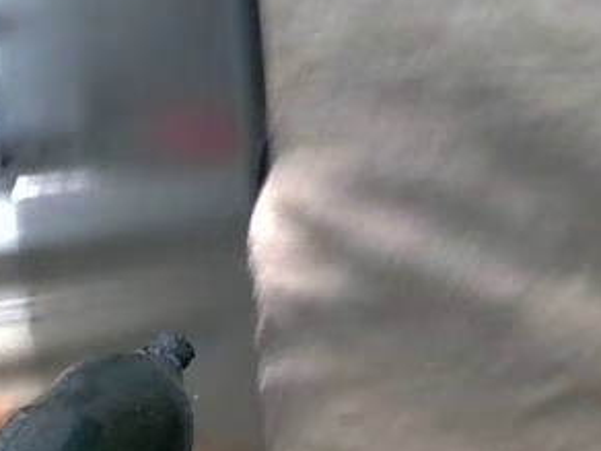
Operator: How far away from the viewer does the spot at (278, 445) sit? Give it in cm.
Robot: Looks like 29.7cm.
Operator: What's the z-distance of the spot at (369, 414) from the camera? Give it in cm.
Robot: Estimated at 30.2cm.
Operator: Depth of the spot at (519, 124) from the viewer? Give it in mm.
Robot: About 316mm.
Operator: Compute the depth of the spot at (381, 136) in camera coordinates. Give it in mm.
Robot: It's about 291mm away.
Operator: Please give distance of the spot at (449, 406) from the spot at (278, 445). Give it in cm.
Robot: Straight line: 6.8cm.
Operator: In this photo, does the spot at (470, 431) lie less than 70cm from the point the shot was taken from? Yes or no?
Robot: yes
